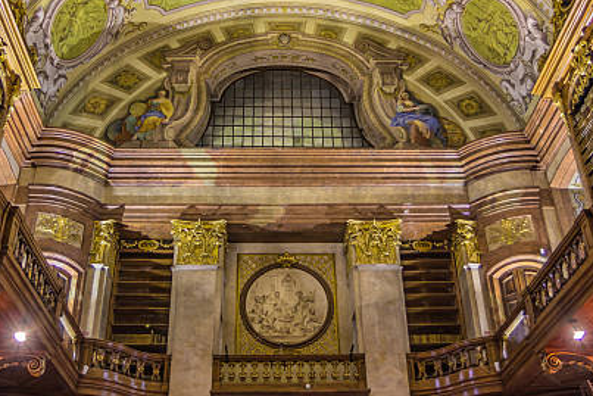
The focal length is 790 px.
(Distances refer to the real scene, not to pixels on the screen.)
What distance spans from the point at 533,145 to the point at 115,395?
7542 mm

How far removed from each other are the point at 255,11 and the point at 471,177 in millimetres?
5274

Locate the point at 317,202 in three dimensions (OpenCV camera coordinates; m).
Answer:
(0.34, 0.07, 13.05)

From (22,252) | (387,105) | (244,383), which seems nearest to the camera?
(22,252)

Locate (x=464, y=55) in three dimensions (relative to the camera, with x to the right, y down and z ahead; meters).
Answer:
(3.07, -2.61, 14.45)

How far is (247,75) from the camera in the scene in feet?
49.8

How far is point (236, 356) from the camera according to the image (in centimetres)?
1147

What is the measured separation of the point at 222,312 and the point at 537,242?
16.4 feet

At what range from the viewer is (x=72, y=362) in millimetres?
10023

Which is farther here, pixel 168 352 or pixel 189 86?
pixel 189 86

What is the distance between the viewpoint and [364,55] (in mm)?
14893

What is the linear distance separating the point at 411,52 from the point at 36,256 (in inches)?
344

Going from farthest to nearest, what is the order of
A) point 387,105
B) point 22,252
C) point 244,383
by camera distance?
point 387,105 → point 244,383 → point 22,252

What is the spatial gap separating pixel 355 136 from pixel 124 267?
478 cm

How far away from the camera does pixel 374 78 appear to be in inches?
572

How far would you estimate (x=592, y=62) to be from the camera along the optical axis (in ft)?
34.3

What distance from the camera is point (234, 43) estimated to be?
14899mm

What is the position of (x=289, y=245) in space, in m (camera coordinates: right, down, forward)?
(-0.12, 0.78, 13.21)

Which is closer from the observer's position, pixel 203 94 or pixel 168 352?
pixel 168 352

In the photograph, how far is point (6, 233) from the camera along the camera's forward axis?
7.56 m

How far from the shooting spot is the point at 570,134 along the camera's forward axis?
1065 cm

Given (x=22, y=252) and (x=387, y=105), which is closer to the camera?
(x=22, y=252)

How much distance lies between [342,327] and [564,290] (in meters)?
4.80
